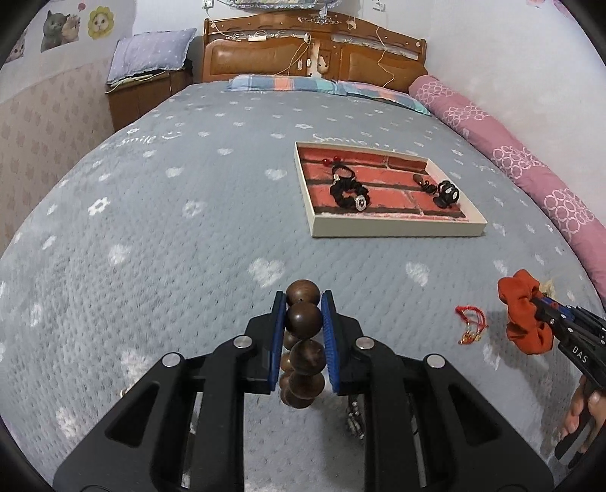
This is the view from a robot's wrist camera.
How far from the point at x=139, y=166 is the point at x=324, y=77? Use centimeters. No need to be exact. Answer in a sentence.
The 3D distance between the point at x=324, y=77 and the point at x=139, y=166 comes to 156 cm.
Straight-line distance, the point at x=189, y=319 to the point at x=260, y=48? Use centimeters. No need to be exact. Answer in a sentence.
The distance of the point at x=189, y=319 from the point at x=260, y=48 is about 181 cm.
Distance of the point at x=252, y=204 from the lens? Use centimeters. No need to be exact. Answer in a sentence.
Seen from the camera, the point at x=252, y=204 lies at a depth of 34 cm.
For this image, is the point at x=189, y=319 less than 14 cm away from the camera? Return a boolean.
false
